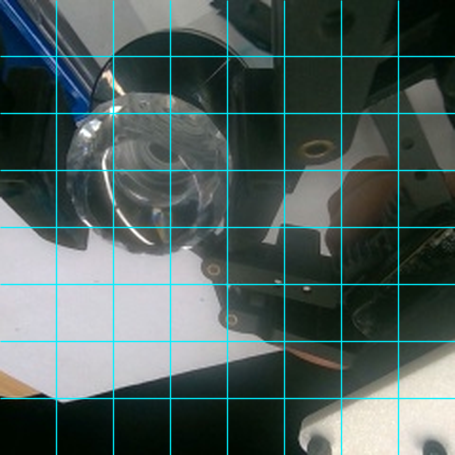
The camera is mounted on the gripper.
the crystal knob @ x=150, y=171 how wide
Approximately 3 cm.
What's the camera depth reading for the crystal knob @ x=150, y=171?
Approximately 9 cm.
